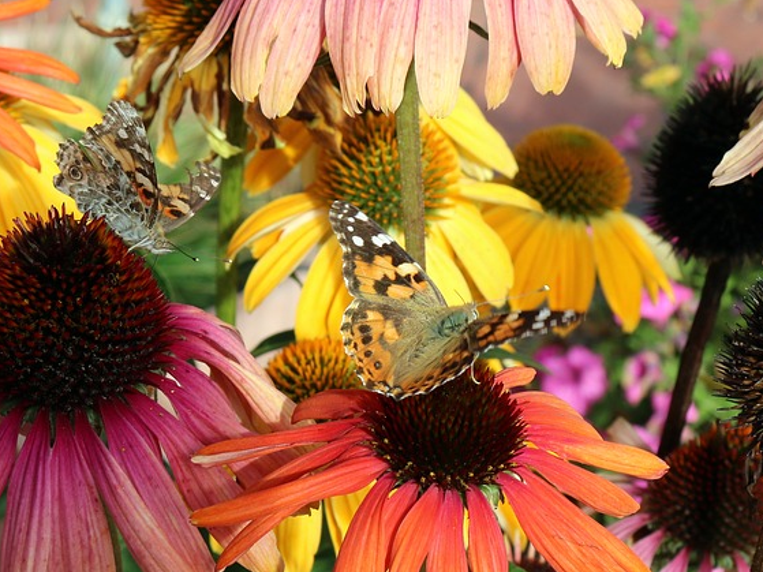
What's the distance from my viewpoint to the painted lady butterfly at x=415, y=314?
35.5 cm
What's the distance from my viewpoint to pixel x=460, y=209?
47.0 cm
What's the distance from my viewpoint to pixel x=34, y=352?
35.1 cm
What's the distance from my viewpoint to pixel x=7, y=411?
35.8 cm
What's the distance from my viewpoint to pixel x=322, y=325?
44.4 cm
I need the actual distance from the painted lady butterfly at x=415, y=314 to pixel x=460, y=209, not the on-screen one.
11.7 cm
